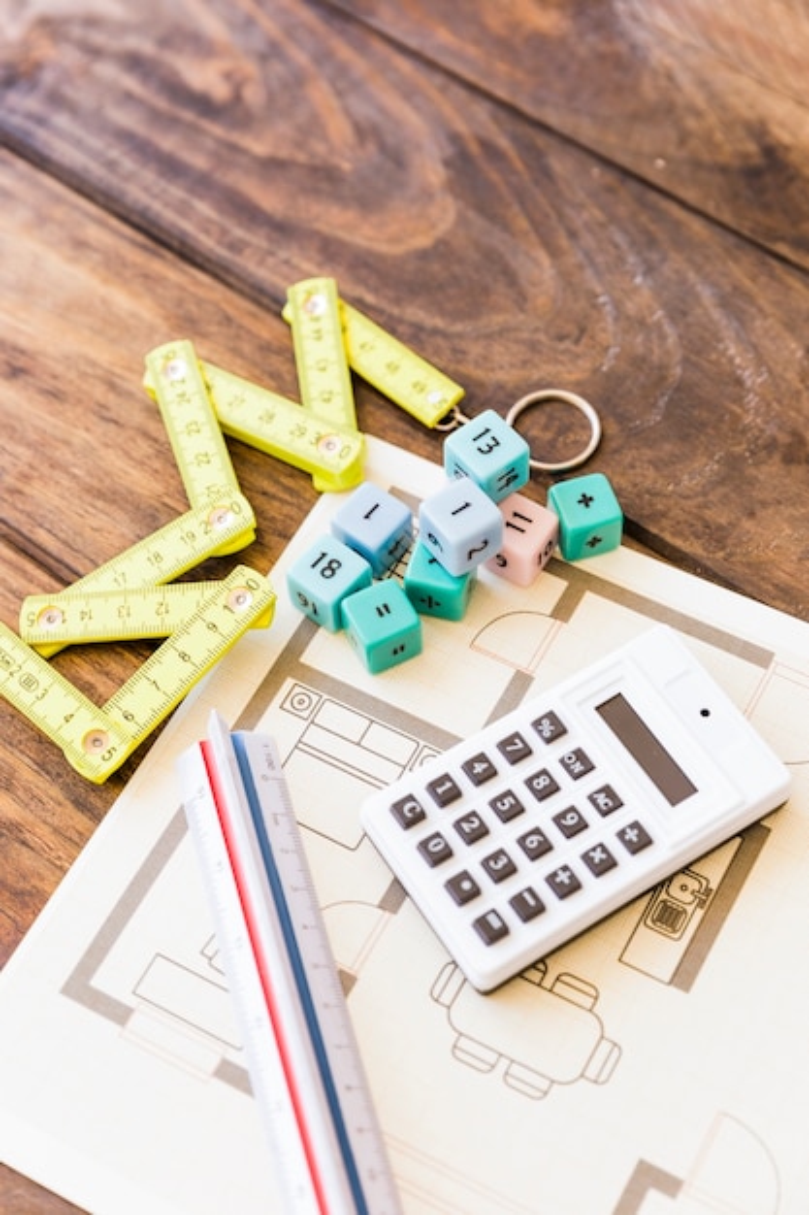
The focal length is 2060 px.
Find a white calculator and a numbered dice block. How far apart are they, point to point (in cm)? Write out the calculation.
White calculator: at (575, 804), depth: about 48.4 cm
Numbered dice block: at (460, 526), depth: about 49.9 cm
Difference in the image plane: about 7.1 cm
Depth difference = 49.9 - 48.4 = 1.5 cm
Distance = sqrt(difference in the image plane^2 + depth difference^2) = sqrt(7.1^2 + 1.5^2) = 7.3 cm
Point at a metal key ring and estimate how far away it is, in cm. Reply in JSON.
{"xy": [567, 402], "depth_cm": 54.2}
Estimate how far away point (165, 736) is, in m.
0.508
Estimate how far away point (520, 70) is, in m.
0.584
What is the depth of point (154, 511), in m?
0.534
